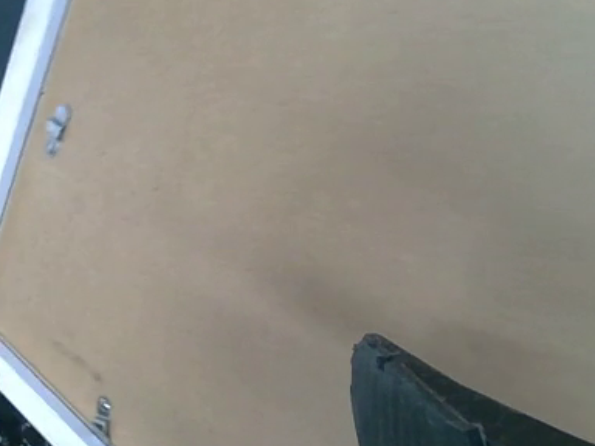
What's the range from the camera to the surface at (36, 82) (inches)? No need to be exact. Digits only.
11
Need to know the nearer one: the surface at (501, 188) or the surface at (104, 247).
surface at (501, 188)
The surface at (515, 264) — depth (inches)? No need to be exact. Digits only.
8
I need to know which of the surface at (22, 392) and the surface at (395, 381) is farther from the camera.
surface at (22, 392)
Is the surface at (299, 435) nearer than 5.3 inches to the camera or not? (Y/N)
N
